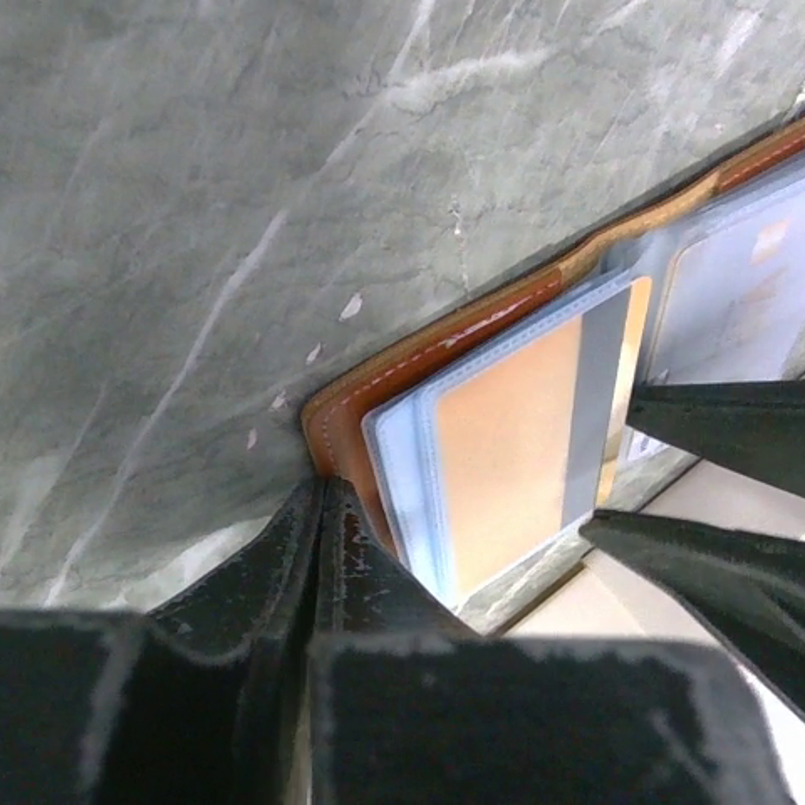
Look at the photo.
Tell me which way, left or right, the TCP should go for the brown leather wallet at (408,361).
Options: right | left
right
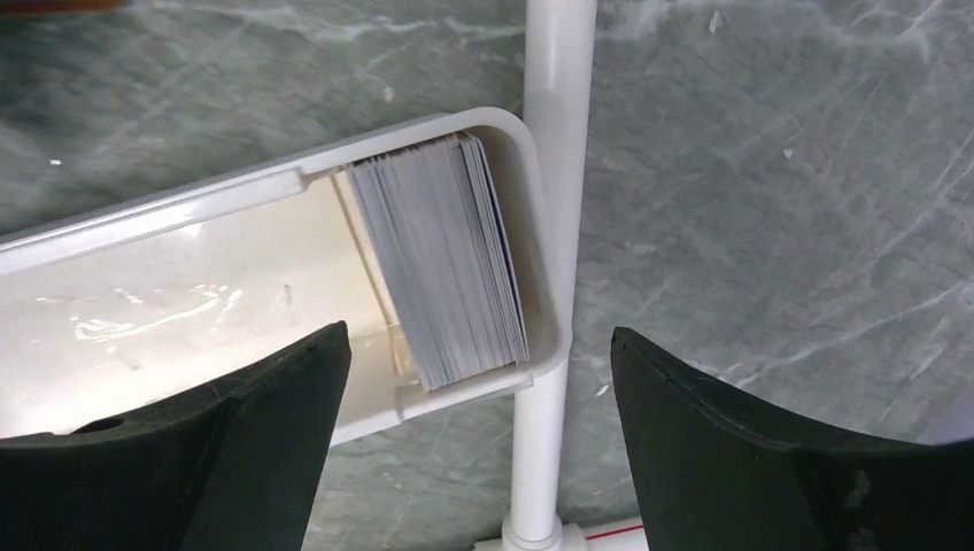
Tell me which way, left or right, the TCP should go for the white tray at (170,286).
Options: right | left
left
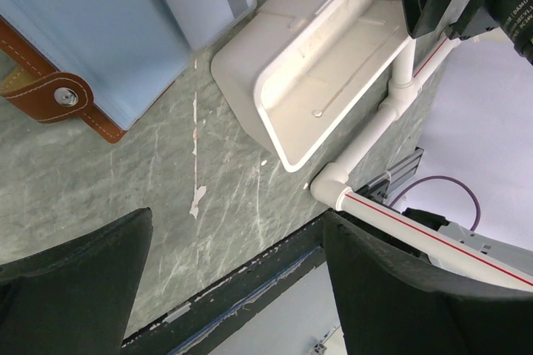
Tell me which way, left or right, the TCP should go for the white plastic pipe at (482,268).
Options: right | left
right
